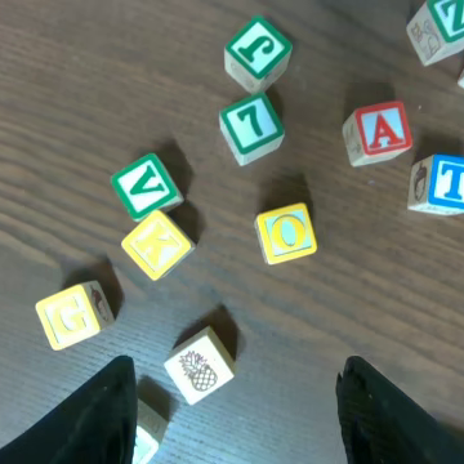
The gripper's remaining advance to be level with the pineapple block at (200, 361) is 11.1 cm.
The plain yellowish cube at (74, 311) lies ahead of the gripper tips, along the gripper axis, by 12.4 cm.
Aligning the TCP with the pineapple block at (200, 361) requires a shift to the left.
Relative to the end effector, the plain yellowish cube at (74, 311) falls on the left.
